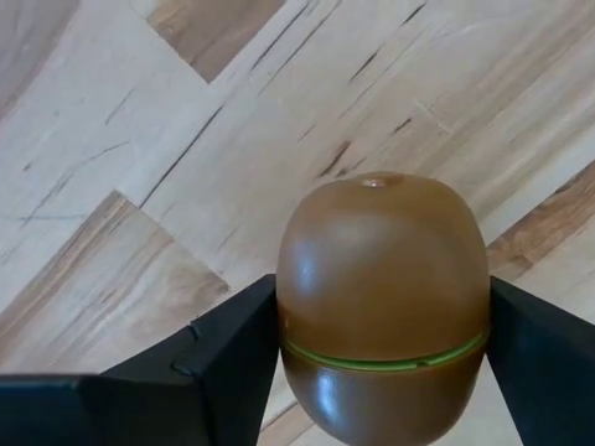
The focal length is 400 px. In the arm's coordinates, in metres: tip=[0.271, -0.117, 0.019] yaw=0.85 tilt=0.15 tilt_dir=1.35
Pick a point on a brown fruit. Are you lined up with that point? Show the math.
Brown fruit: pixel (382, 270)
Where the gripper would land: (376, 297)
Offset right in the image ≈ -0.005 m
Offset up in the image ≈ 0.018 m
Image right, in the arm's axes = (cos(yaw), sin(yaw)) = (cos(0.85), sin(0.85)) = (0.660, 0.751)
Image up, in the arm's axes = (-sin(yaw), cos(yaw)) = (-0.751, 0.660)
Move = offset right × image right + offset up × image up = -0.005 × (0.660, 0.751) + 0.018 × (-0.751, 0.660) = (-0.017, 0.008) m
Target = tip + move = (0.271, -0.117) + (-0.017, 0.008) = (0.254, -0.109) m
Distance to move = √((-0.017)² + 0.008²) = 0.019 m
Lined up (within 0.02 m)? 0.019 < 0.02, so yes
